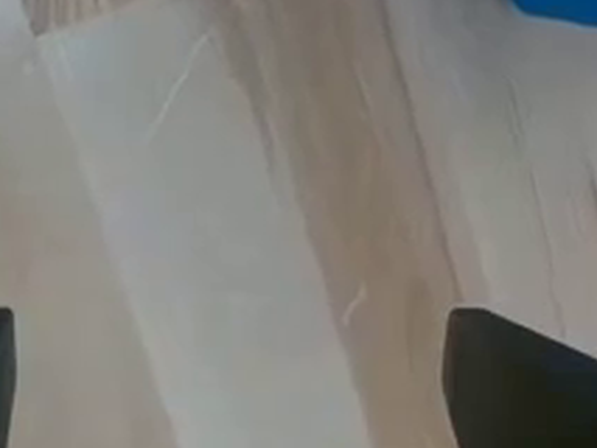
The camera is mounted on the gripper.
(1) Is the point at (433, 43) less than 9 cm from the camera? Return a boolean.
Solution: False
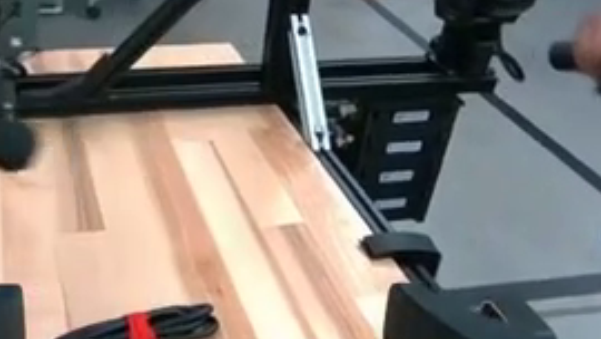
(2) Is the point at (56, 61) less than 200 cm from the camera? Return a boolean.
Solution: True
